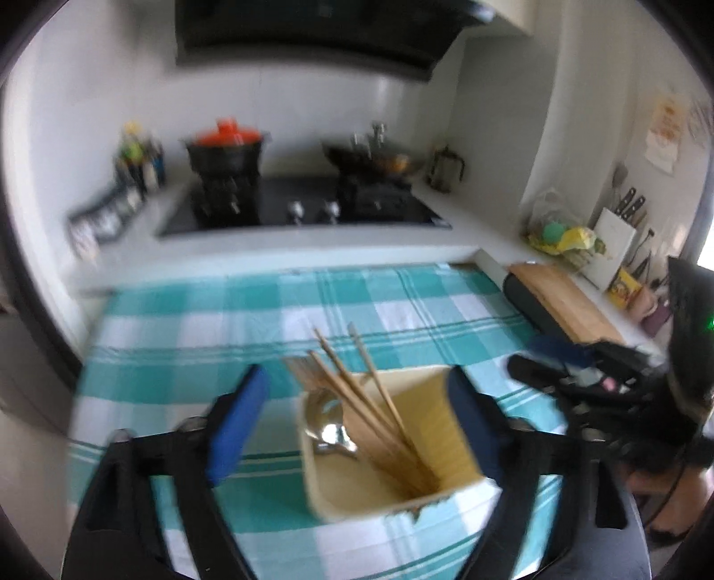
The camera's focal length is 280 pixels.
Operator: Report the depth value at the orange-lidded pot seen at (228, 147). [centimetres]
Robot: 53.5 centimeters
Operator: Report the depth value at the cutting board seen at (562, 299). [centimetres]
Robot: 49.7 centimeters
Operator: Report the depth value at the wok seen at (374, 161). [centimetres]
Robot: 62.5 centimeters
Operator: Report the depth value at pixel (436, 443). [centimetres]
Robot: 26.5 centimeters
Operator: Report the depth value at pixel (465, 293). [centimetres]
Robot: 58.4 centimeters
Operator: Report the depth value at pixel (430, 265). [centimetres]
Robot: 64.4 centimeters
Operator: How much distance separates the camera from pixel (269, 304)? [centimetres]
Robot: 46.9 centimeters
